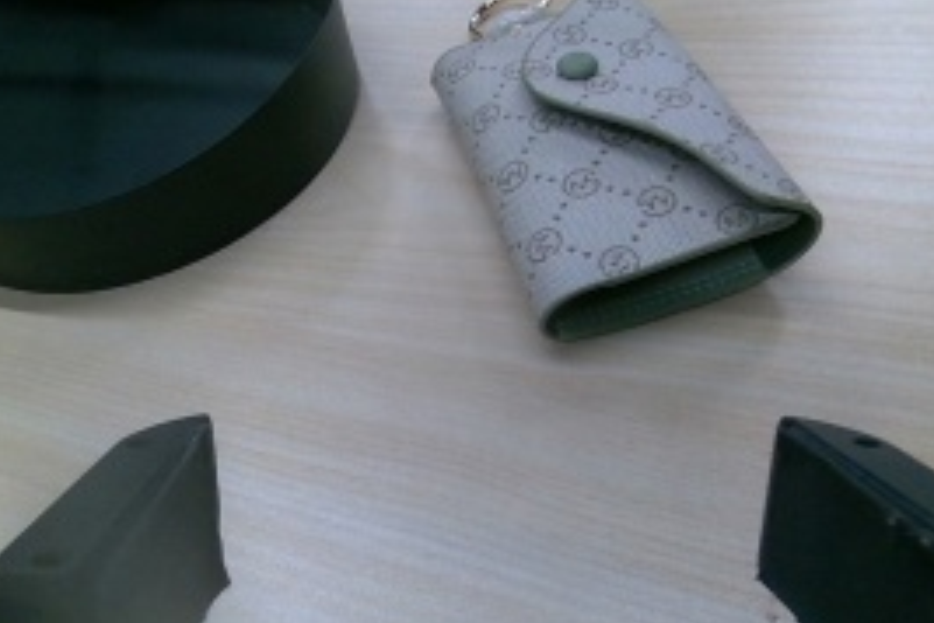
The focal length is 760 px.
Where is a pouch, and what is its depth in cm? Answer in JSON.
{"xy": [617, 159], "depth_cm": 17.8}
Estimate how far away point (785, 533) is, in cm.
9.3
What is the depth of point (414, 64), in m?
0.252
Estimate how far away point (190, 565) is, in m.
0.092
